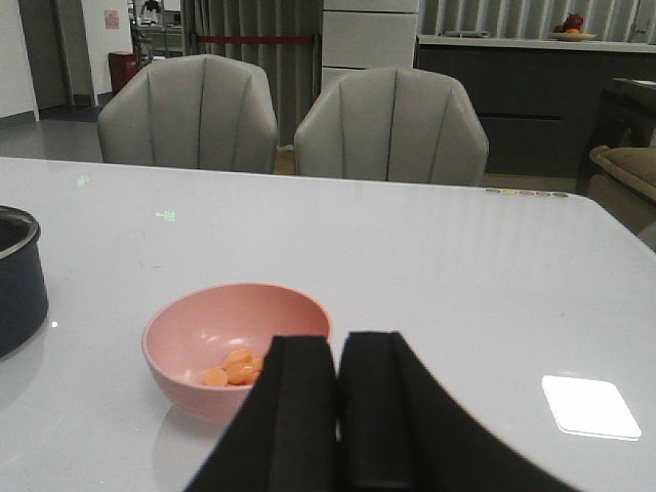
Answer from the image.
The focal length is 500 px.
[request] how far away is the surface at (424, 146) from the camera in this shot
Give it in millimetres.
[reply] 1315 millimetres
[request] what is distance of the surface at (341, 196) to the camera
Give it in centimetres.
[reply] 84.0 centimetres
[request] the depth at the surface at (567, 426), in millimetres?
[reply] 375 millimetres
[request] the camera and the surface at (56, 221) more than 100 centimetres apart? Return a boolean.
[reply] false
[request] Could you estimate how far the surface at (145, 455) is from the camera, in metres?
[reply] 0.335 metres
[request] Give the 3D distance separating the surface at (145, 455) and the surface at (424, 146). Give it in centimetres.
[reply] 111.5 centimetres
